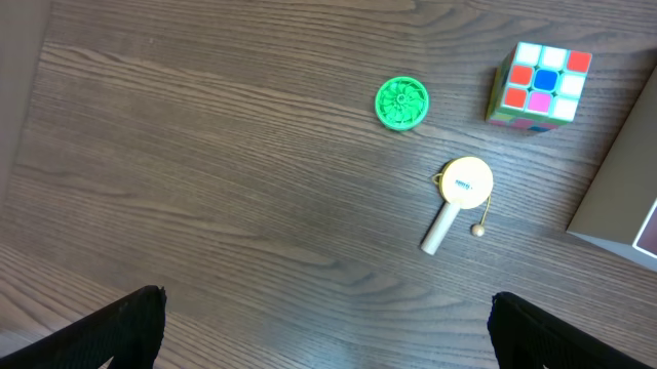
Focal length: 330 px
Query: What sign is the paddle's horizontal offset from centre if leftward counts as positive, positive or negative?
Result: negative
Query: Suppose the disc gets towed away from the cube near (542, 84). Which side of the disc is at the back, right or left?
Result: right
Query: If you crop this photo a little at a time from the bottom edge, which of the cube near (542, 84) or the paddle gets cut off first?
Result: the paddle
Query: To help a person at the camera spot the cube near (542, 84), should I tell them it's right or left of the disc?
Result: right
